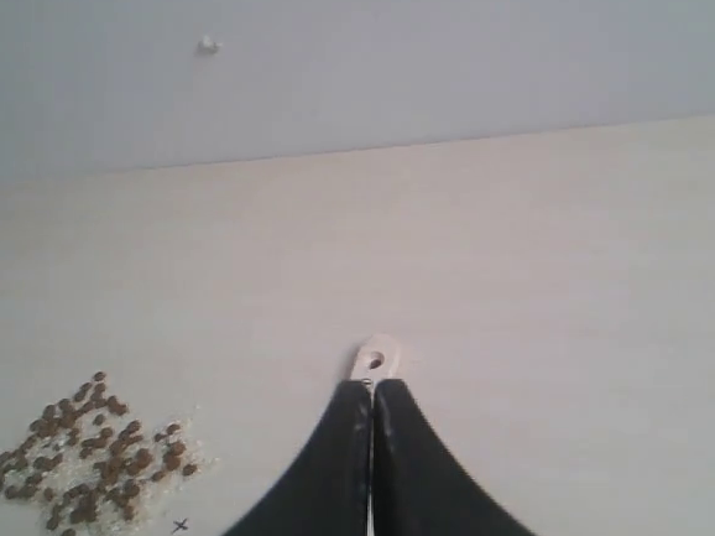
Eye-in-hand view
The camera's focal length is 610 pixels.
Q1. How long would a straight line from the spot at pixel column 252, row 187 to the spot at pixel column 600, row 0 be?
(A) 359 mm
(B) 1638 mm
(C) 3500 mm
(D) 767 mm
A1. (A)

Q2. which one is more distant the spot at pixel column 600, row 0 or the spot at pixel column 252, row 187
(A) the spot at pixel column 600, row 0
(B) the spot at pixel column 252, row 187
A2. (B)

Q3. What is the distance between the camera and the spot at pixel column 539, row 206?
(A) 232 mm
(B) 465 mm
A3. (B)

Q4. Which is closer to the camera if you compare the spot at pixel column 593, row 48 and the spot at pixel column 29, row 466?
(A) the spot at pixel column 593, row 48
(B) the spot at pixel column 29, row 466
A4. (B)

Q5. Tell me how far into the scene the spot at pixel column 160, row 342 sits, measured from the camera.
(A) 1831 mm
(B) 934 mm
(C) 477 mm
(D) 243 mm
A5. (C)

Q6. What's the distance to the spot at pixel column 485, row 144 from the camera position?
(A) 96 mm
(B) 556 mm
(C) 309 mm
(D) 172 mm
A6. (B)

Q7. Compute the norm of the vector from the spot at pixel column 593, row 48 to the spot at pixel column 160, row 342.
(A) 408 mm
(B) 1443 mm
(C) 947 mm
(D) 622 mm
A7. (A)

